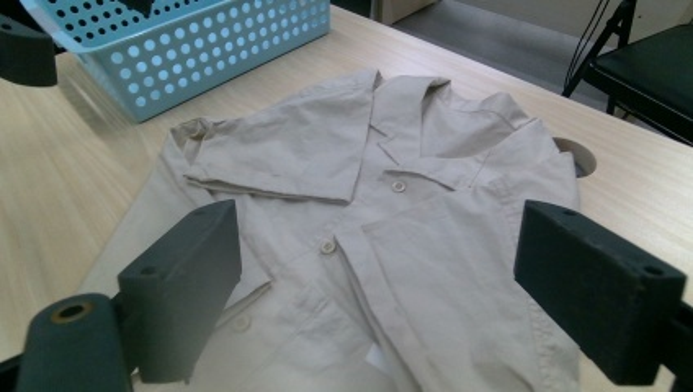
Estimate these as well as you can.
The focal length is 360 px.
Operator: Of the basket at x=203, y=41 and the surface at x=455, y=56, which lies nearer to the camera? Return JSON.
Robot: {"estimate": "basket at x=203, y=41"}
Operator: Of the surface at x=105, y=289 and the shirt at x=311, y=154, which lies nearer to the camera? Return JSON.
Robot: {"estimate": "surface at x=105, y=289"}
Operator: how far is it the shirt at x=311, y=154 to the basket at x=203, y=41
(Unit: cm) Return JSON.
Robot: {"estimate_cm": 17.2}
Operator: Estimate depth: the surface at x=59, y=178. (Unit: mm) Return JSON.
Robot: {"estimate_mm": 312}
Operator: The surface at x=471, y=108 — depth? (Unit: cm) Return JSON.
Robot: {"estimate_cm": 33.8}
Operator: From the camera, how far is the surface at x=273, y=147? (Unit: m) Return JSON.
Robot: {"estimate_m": 0.315}
